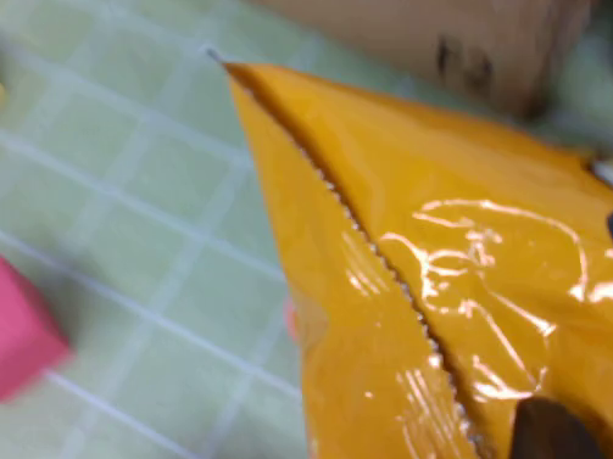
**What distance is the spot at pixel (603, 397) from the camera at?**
106 mm

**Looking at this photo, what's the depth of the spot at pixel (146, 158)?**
326 mm

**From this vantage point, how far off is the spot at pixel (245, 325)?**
298 mm

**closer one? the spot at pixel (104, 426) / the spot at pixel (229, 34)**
The spot at pixel (104, 426)

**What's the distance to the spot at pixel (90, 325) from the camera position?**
299 mm

